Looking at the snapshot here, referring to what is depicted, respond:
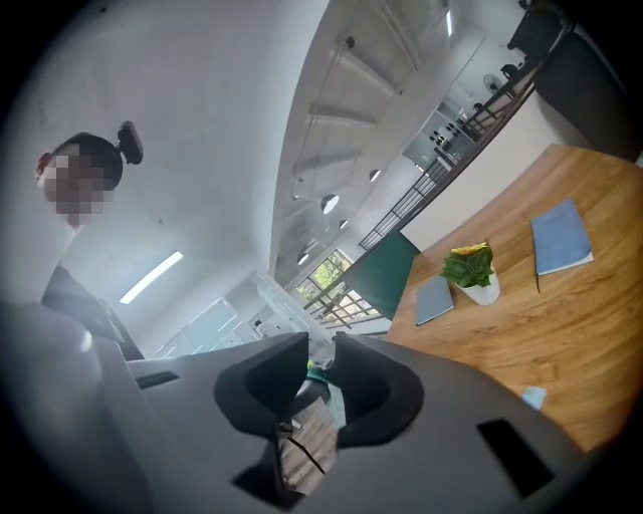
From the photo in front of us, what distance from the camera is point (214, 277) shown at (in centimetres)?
269.6

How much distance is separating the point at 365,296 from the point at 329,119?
3815 millimetres

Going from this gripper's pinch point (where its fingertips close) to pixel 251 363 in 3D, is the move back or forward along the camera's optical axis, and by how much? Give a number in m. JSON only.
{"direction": "back", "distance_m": 0.047}

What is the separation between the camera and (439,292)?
1.554ft

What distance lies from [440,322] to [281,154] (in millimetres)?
1648

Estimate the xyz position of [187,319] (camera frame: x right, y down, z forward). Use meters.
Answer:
(-2.752, 1.275, 2.335)

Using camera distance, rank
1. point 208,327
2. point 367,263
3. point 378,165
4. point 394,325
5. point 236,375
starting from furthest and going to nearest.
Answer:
point 378,165, point 208,327, point 367,263, point 394,325, point 236,375

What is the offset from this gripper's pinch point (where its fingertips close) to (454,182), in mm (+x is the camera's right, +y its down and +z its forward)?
(642, -415, 446)

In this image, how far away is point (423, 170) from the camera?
477.1 cm

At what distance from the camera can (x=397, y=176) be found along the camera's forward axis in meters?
5.226

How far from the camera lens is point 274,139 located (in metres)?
1.158

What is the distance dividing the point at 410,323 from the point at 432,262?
0.365m

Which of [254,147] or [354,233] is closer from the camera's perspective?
[254,147]

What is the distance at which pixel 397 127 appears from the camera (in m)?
4.298

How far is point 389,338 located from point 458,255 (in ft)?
1.362

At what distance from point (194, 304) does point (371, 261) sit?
11.047ft

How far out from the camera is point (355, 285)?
1.515 meters

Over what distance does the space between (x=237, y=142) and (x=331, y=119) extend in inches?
105.48

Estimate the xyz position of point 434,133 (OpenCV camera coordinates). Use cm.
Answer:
(444.5, -496.1, 421.3)

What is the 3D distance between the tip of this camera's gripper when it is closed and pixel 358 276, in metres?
1.348

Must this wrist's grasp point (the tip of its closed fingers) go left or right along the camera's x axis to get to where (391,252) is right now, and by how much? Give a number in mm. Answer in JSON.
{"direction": "right", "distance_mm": 493}

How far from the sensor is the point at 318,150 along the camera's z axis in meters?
3.387

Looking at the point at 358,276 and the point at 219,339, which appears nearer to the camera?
the point at 358,276

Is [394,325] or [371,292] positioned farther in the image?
[371,292]

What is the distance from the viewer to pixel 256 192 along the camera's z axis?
71.24 inches

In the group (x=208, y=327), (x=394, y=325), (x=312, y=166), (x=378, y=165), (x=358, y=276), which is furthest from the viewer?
(x=378, y=165)

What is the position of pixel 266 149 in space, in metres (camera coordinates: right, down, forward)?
(-0.568, -1.088, 1.287)
